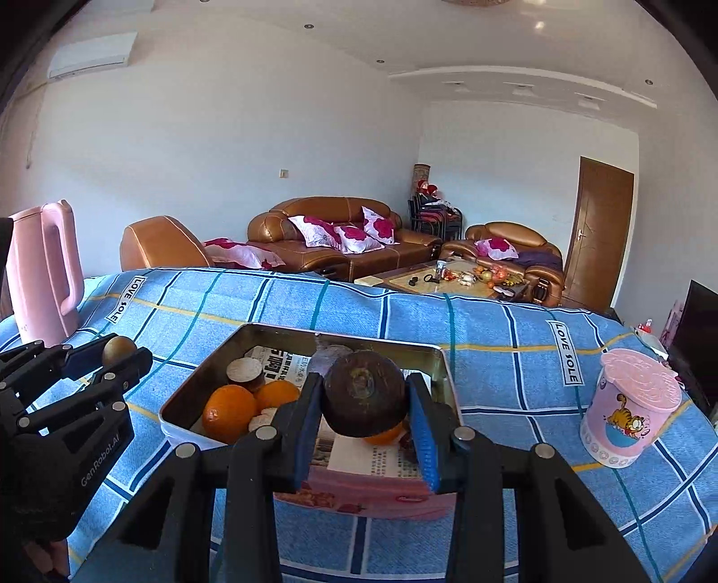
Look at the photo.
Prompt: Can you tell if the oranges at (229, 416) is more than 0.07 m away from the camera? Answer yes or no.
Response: Yes.

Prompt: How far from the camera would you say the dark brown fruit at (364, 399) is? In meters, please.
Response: 0.1 m.

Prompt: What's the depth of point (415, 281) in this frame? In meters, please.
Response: 1.6 m.

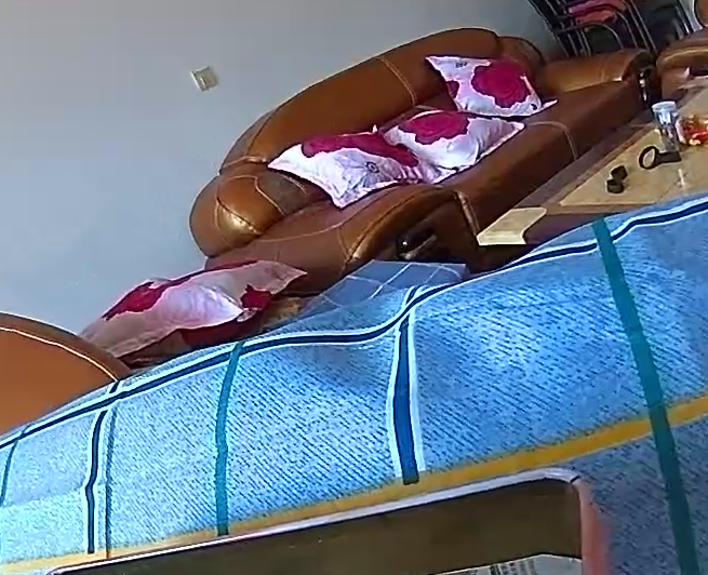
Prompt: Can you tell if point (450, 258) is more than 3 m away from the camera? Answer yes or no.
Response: No.

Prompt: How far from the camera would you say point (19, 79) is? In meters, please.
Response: 2.2 m.

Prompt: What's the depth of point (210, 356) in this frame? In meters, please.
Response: 0.3 m.

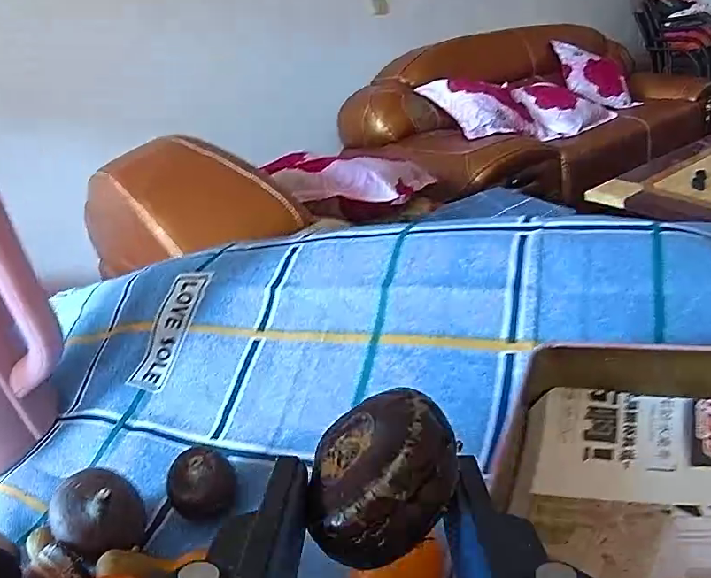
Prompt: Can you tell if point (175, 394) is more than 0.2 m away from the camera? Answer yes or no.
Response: Yes.

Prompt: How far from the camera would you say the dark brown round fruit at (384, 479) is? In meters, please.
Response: 0.1 m.

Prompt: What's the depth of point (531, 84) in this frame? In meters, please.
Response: 2.5 m.

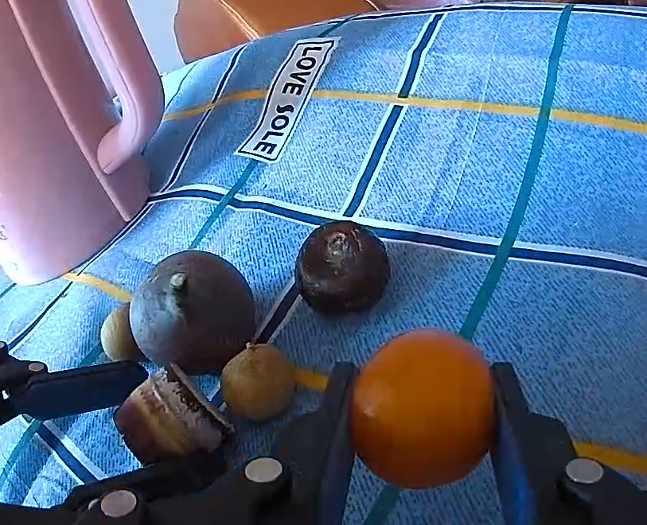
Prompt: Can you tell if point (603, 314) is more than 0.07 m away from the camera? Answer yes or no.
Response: Yes.

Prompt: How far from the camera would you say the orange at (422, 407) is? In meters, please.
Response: 0.1 m.

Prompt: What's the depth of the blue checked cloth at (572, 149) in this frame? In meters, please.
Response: 0.2 m.

